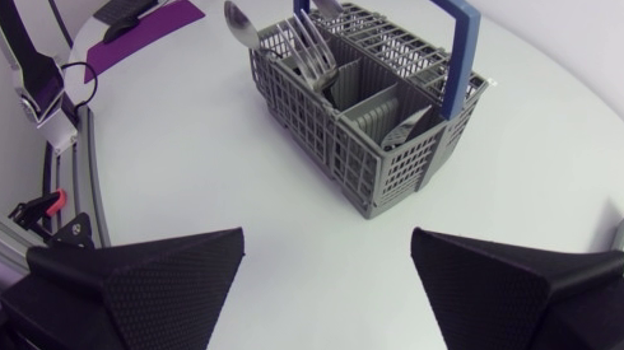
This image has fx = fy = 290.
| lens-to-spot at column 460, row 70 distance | 17 cm |
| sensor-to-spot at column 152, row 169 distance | 35 cm |
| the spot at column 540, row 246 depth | 25 cm |
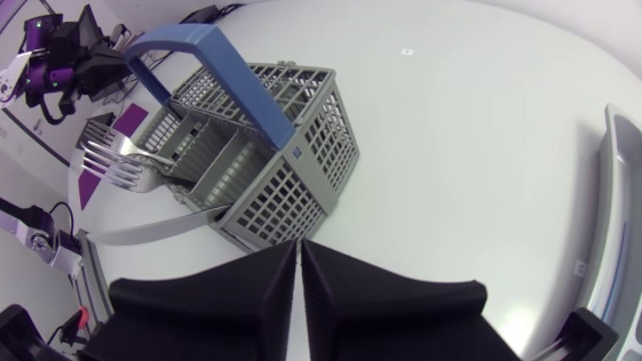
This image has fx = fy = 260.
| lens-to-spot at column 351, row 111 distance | 33 cm |
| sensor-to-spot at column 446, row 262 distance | 20 cm |
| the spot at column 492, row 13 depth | 36 cm |
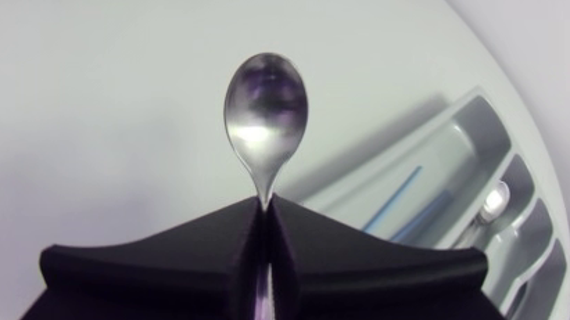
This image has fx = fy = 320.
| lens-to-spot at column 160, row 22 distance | 26 cm |
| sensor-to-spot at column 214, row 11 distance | 29 cm |
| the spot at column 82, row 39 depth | 22 cm |
